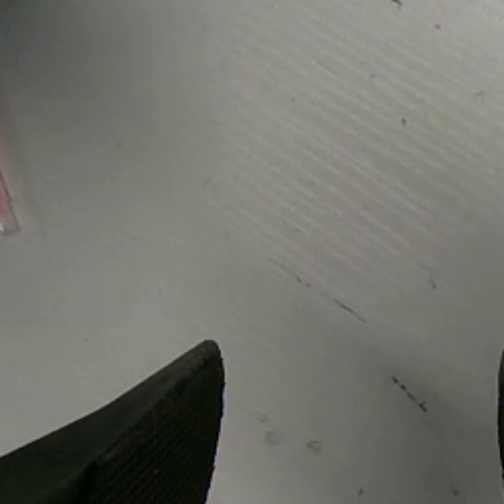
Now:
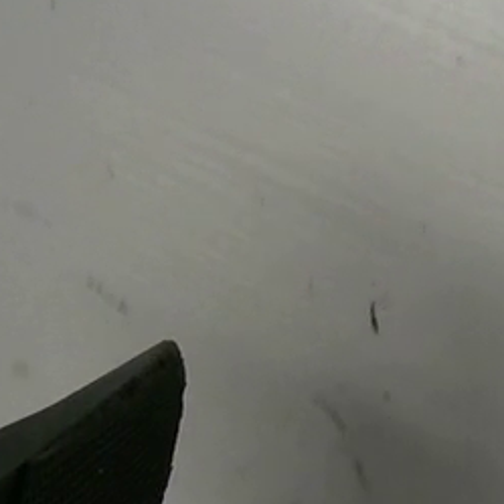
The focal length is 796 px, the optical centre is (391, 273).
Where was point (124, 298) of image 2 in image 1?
[426, 399]
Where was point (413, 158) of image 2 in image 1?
out of view
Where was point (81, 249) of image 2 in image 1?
[393, 350]
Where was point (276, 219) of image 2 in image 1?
out of view
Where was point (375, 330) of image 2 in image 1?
out of view
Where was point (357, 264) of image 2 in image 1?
out of view
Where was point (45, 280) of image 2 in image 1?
[352, 372]
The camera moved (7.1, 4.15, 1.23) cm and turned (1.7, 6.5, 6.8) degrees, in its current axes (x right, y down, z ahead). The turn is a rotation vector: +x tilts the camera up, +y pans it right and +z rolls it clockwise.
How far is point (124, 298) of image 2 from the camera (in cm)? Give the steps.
Match in image 1: (426, 399)
Lens distortion: small
With the camera's turn undone = (426, 399) rotated by (-1.7, -6.5, -6.8) degrees = (352, 424)
Parallax in x = 352 − 124 = 228 px
Pixels from centre = 352 − 391 = -39 px
Depth = (focal length × move right − pixels from centre × move ahead) ÷ parallax = (796 × 7.1 − (-39) × 1.23) ÷ 228 = (5651.6 − (-47.97)) ÷ 228 = 5699.57 ÷ 228 = 25.0 cm
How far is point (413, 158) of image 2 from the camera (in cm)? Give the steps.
Match in image 1: out of view, so can't triangulate
Depth by eye ≈ 23.3 cm
